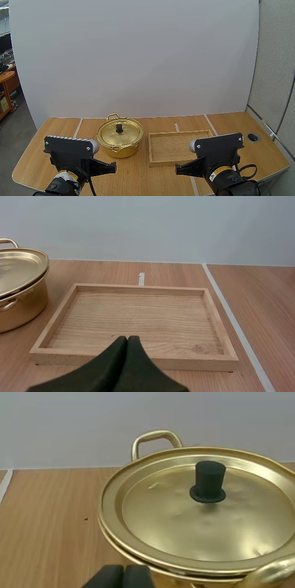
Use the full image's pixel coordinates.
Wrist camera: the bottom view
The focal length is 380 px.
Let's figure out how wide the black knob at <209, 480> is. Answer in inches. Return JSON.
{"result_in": 0.8}
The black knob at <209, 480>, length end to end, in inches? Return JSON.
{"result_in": 1.2}
